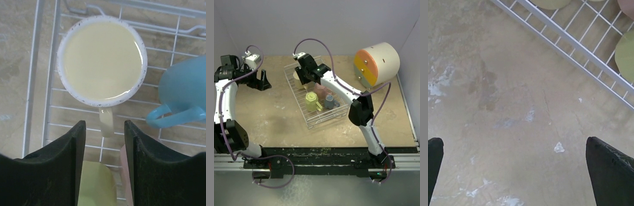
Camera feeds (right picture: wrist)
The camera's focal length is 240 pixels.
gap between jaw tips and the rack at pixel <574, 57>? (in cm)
27.9
